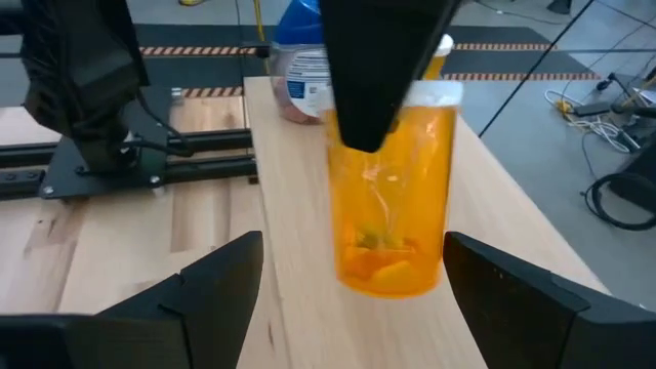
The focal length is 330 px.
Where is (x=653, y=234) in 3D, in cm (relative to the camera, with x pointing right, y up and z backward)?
(159.0, -23.1, -160.4)

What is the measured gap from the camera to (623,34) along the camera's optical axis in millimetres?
3083

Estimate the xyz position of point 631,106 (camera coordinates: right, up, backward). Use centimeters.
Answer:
(204.9, 53.9, -220.9)

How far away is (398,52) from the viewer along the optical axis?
7.7 centimetres

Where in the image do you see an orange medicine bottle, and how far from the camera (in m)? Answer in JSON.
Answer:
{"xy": [395, 195], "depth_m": 0.110}

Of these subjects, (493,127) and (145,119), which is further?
(493,127)

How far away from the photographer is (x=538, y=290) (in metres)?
0.067

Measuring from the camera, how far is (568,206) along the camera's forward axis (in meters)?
1.685

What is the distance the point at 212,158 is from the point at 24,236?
210 millimetres

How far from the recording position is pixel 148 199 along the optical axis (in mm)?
396

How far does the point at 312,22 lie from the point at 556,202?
74.86 inches

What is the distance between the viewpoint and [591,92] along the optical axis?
8.217 ft

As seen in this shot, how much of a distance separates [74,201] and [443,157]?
42.9 cm

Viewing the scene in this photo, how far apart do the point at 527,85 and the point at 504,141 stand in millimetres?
859

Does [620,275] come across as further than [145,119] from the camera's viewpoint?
Yes

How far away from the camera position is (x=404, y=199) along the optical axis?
0.111 meters

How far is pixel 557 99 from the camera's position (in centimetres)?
239.5
